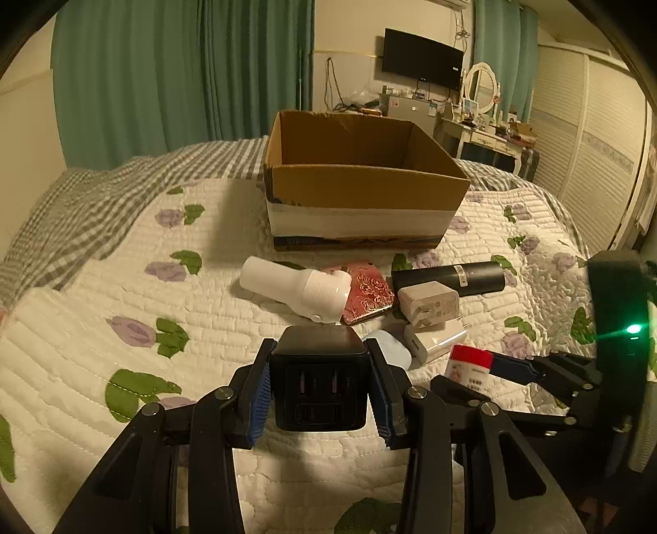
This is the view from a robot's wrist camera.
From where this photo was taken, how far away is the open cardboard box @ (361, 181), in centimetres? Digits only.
21.5
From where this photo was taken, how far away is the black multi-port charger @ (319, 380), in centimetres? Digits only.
9.5
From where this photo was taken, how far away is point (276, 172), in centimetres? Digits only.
20.4
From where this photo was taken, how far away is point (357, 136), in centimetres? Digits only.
34.5
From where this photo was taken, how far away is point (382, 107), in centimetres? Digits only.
147.9
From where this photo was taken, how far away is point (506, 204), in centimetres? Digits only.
38.9
